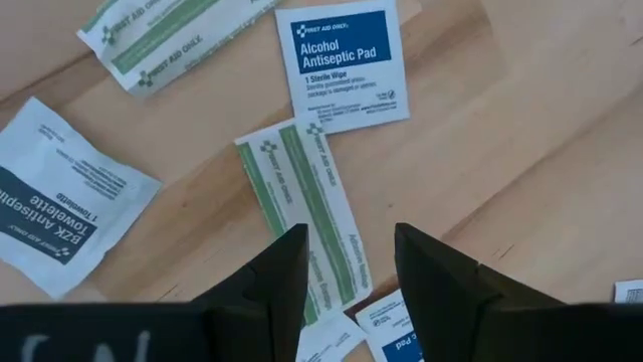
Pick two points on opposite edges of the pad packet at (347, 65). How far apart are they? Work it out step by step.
True span: about 5.0 cm
Edges: (286, 73), (403, 58)
Apparent span = sqrt((403 - 286)^2 + (73 - 58)^2) = 118 px
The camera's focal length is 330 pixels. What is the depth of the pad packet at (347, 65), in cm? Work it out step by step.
Depth = focal length * true span / apparent span = 330 * 5.0 / 118 = 14.0 cm
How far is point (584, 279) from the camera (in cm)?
18.2
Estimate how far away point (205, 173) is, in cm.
12.8
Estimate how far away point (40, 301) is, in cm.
12.1
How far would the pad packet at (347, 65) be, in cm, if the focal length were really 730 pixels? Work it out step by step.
Depth = focal length * true span / apparent span = 730 * 5.0 / 118 = 30.9 cm
